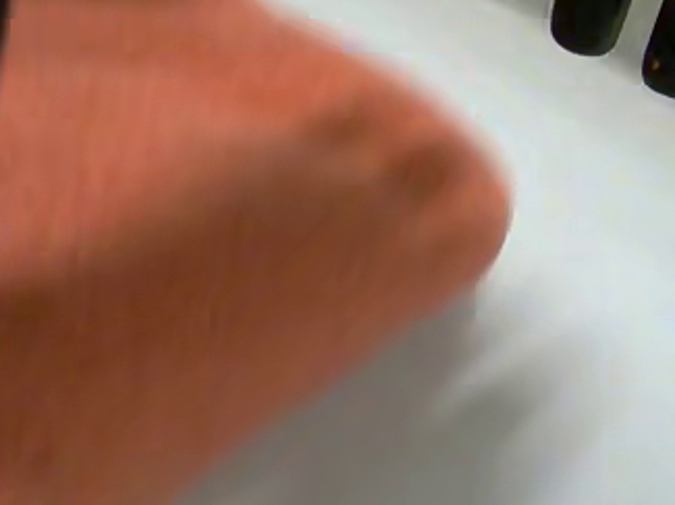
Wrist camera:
extra camera distance the spot at pixel [534, 63] compared to the spot at pixel [406, 454] = 0.32 meters
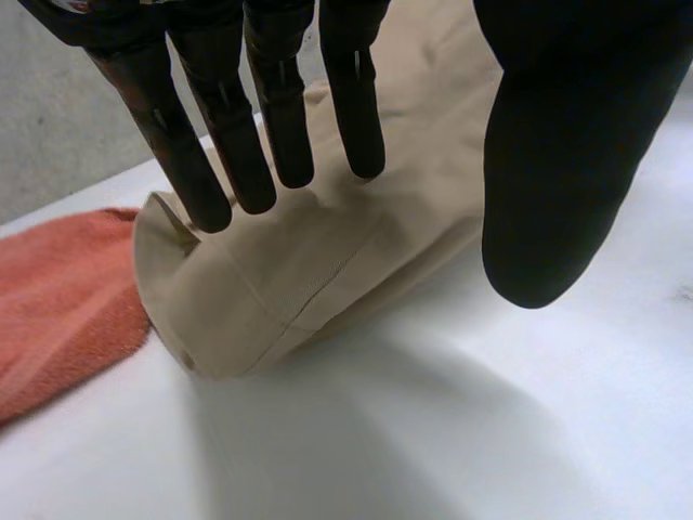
extra camera distance the spot at pixel [99, 363] compared to the table near [487, 434] = 0.06 meters
